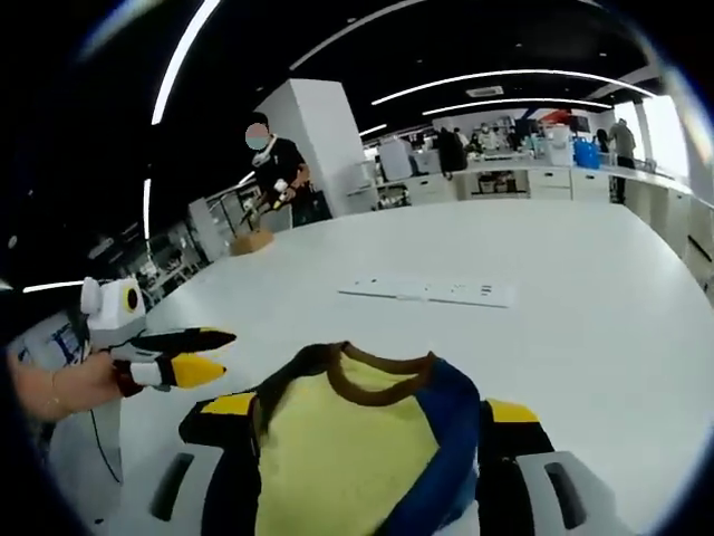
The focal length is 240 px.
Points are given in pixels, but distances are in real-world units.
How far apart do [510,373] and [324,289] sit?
0.366 meters

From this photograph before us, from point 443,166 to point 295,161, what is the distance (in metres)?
1.293

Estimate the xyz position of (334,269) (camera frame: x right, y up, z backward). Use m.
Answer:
(-0.075, 0.047, -0.546)

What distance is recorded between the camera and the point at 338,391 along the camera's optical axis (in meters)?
0.225

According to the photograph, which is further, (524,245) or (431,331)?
(524,245)

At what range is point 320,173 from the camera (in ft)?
8.496

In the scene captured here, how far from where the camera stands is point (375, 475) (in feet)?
0.441

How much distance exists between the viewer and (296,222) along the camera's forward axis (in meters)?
1.526

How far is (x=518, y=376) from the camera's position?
7.05 inches

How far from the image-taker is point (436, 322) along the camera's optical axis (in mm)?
287

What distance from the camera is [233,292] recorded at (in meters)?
0.664

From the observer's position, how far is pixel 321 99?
242.9 centimetres

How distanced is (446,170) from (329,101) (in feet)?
6.953

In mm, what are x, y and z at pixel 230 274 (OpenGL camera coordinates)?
(-592, 68, -908)

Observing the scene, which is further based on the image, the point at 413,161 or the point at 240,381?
the point at 413,161

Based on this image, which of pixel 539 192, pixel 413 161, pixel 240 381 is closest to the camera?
pixel 240 381

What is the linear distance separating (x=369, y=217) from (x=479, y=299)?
727mm
